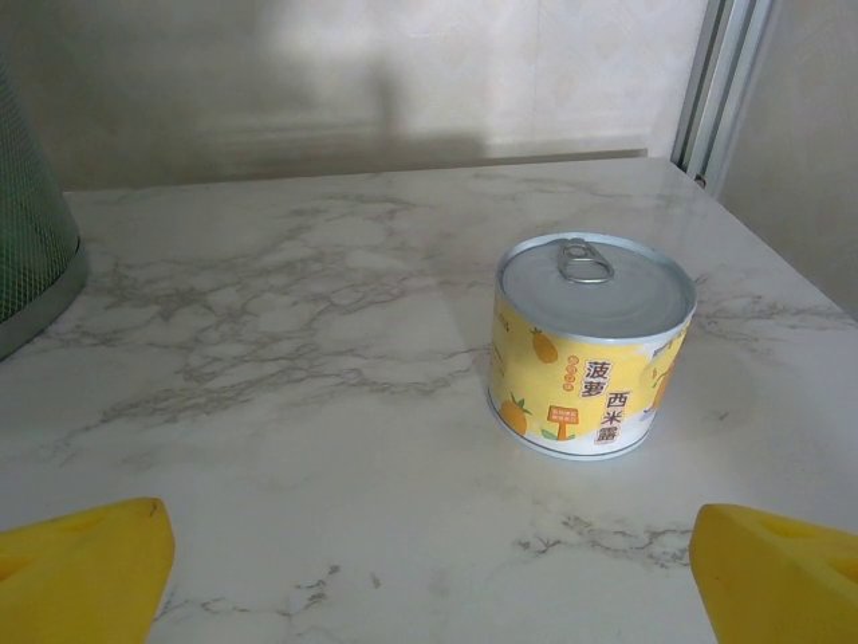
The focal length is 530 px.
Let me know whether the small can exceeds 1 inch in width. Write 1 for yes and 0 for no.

1

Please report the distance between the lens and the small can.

7.0 inches

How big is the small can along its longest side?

3.8 inches

